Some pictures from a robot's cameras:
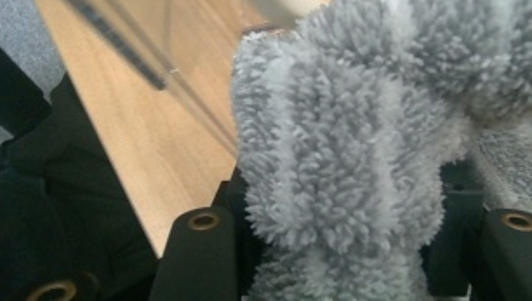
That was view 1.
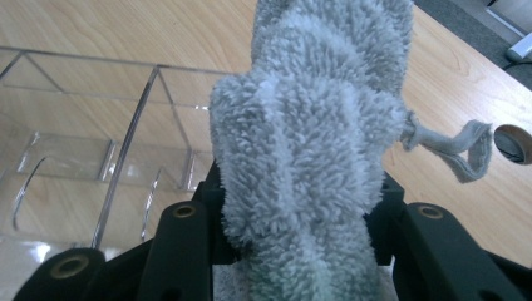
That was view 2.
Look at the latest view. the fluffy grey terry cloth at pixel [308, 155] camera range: 6.8 cm.
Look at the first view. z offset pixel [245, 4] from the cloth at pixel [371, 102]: 14.3 cm.
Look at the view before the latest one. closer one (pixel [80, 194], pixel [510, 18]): Pixel [510, 18].
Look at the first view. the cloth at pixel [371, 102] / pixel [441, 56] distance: 1.6 cm.
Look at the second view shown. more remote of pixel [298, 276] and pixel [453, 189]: Pixel [453, 189].
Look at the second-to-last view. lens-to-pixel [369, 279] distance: 7.0 cm.
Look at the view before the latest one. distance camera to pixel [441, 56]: 6.9 cm.
